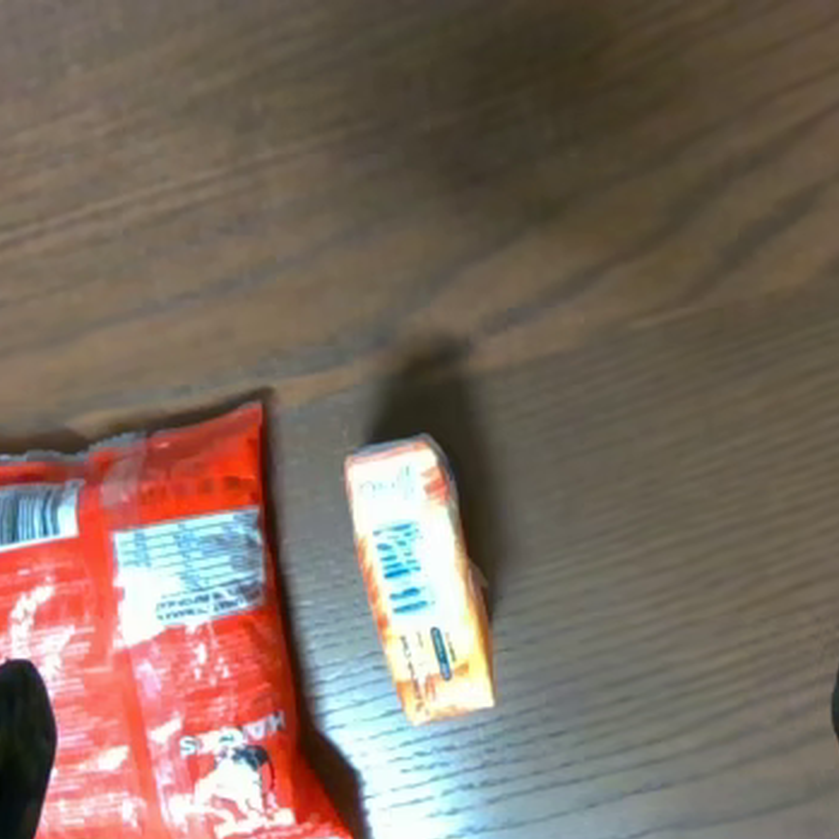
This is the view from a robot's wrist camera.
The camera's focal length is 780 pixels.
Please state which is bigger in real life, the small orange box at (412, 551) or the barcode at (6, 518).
the small orange box
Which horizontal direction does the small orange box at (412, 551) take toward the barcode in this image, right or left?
left
